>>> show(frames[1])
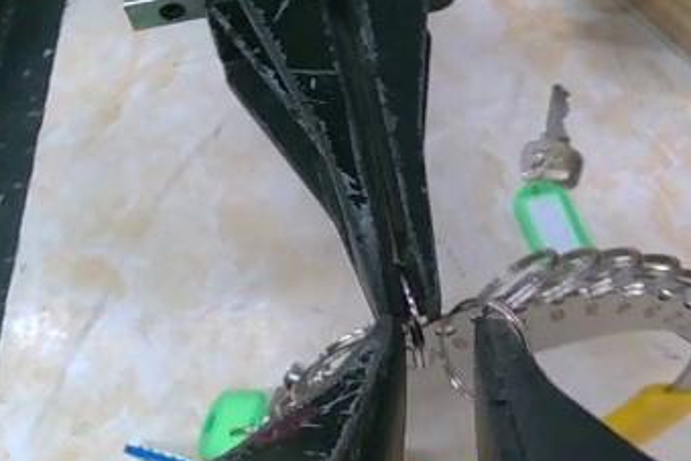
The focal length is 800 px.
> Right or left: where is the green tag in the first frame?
right
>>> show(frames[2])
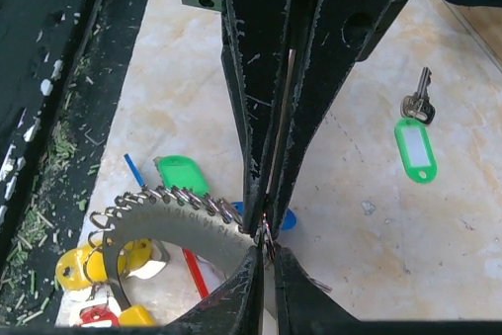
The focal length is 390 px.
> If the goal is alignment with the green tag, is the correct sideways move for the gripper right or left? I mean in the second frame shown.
right
